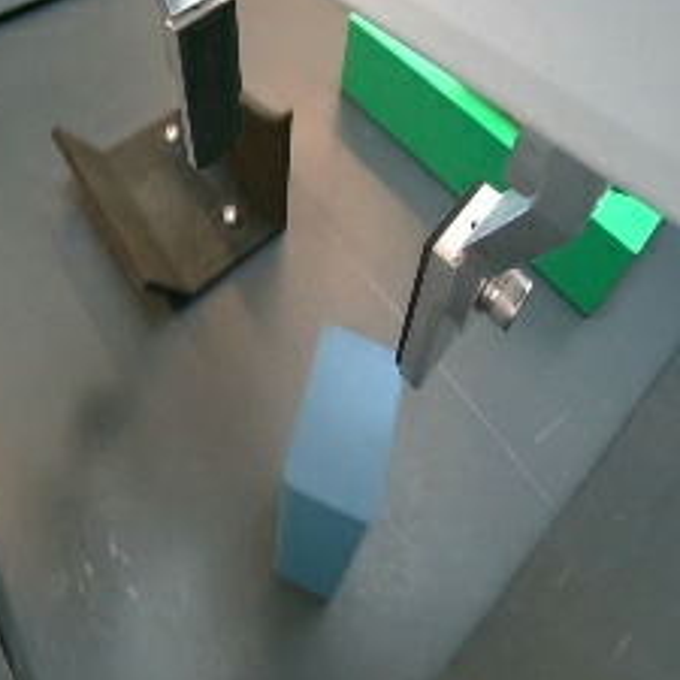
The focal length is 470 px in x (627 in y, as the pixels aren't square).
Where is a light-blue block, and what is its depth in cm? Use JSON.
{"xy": [340, 448], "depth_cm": 15.8}
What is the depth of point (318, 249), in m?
0.32
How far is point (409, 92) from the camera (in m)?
0.34
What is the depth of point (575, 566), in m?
0.22
